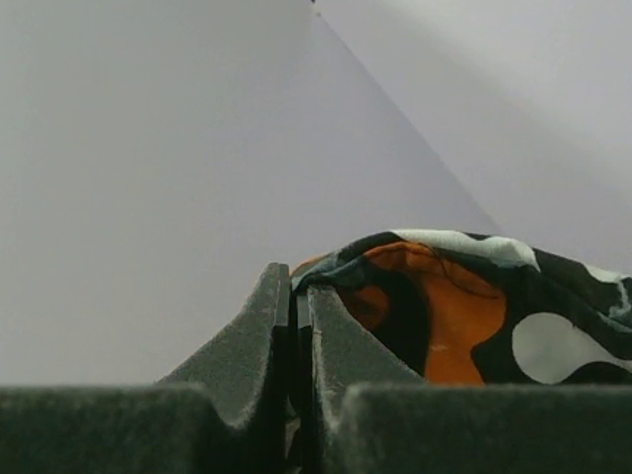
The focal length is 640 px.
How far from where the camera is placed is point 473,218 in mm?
776

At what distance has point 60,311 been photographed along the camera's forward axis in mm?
715

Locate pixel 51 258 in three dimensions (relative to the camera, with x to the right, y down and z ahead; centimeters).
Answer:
(-30.2, 2.5, 71.6)

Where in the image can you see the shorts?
[546, 331]

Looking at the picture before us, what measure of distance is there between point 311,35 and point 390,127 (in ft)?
0.48

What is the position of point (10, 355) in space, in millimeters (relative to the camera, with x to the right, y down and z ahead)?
(-343, 133, 707)

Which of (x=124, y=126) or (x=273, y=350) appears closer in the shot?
(x=273, y=350)

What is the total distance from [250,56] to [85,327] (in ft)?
1.21

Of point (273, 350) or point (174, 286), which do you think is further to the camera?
point (174, 286)

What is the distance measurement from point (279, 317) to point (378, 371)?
0.03 meters

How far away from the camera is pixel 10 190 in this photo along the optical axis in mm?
711

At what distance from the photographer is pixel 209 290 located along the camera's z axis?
0.74 metres

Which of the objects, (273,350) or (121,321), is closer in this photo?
(273,350)

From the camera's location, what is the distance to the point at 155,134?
733mm

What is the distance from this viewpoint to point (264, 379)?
8.3 centimetres

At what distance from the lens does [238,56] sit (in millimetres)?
749

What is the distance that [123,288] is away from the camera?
72.4cm

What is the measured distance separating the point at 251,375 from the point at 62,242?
69.4 cm
